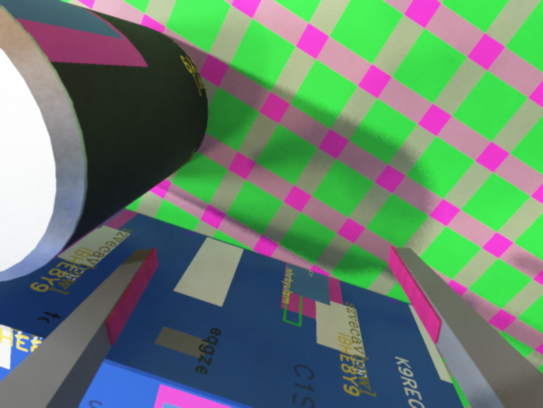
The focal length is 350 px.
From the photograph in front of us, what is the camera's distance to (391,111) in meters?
0.167

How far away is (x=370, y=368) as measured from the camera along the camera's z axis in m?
0.143

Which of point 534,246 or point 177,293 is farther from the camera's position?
point 534,246

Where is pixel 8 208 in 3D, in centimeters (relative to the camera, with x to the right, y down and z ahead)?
(-5.9, 0.1, 7.9)

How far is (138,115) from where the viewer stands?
0.101 m

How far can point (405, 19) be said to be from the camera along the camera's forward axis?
0.153 meters

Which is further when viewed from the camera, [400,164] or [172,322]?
[400,164]

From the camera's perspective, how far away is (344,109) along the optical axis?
6.65 inches

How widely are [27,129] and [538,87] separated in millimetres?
195

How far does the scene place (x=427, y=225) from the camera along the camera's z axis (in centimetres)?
18.5

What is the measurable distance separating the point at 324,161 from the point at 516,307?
0.451 ft

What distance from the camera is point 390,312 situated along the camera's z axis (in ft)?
0.612

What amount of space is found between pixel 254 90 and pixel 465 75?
0.320ft

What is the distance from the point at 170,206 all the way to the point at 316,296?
0.310ft

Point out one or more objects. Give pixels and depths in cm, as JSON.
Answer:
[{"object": "can", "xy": [85, 123], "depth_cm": 7.7}, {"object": "box", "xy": [228, 329], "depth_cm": 13.9}]

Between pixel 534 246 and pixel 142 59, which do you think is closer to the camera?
pixel 142 59

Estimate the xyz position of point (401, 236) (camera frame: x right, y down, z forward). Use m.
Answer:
(0.071, 0.018, 0.188)

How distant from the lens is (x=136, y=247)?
168 mm
